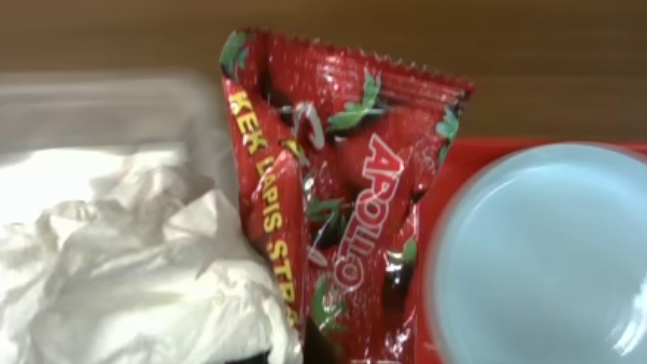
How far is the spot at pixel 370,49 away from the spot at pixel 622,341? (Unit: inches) It's about 9.8 in.
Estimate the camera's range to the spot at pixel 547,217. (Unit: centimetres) I'd estimate 32.5 cm.
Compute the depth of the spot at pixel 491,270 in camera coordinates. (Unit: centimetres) 31.7 cm.
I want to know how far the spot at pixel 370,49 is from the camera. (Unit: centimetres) Roughly 34.6 cm from the viewpoint.
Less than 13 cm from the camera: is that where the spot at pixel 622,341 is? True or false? False.
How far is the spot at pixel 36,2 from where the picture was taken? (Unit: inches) It's 13.5 in away.
